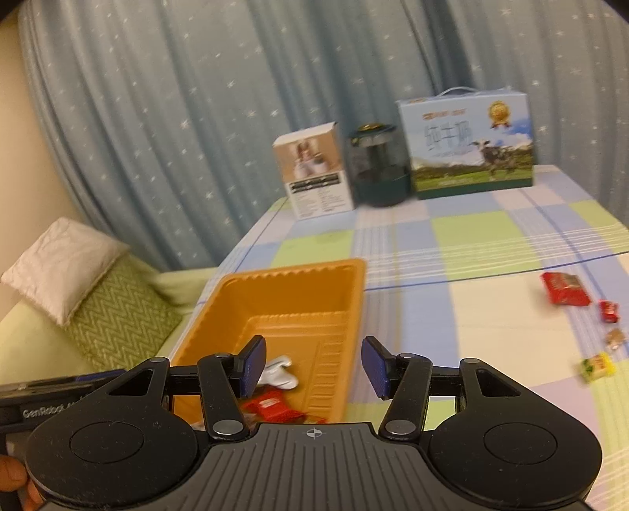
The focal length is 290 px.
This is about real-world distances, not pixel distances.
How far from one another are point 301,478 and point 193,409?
1.013 feet

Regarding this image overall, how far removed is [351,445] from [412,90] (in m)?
0.72

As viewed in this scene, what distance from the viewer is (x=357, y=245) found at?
51.3 centimetres

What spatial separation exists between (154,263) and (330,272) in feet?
3.81

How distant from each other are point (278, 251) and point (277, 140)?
0.25 meters

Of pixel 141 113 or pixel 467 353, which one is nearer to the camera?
pixel 467 353

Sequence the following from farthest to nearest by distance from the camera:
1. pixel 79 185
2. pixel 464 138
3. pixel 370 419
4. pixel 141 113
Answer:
pixel 79 185 → pixel 141 113 → pixel 464 138 → pixel 370 419

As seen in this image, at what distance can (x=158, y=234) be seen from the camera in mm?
1193

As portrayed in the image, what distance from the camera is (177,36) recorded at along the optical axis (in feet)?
2.01

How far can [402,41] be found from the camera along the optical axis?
0.50 meters

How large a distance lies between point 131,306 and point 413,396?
111.8cm

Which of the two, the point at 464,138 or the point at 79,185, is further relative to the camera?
the point at 79,185

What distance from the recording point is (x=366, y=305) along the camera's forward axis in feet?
1.28

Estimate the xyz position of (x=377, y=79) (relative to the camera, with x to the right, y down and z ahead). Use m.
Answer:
(0.167, -0.502, 0.636)

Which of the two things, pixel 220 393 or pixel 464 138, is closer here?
pixel 220 393

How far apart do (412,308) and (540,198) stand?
0.39 meters

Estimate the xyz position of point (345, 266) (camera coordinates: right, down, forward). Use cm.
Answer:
(4.0, -0.7, 36.6)

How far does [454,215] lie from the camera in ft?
1.62

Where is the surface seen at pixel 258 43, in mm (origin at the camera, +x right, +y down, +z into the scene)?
(-149, -617, 610)

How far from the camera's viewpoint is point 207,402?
0.216 feet

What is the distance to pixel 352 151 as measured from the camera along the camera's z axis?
21.94 inches

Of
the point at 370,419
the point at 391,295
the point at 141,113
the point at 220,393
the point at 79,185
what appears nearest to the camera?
the point at 220,393

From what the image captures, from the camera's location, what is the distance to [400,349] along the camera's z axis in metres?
0.32
